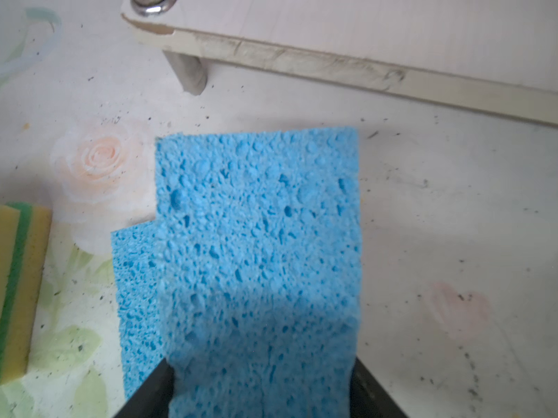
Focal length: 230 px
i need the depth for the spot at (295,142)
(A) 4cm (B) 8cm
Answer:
B
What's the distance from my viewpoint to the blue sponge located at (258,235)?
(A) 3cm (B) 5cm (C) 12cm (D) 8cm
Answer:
D
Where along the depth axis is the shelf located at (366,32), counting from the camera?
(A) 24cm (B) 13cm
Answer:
B
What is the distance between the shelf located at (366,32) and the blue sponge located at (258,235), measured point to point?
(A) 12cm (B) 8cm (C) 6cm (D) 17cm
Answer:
A
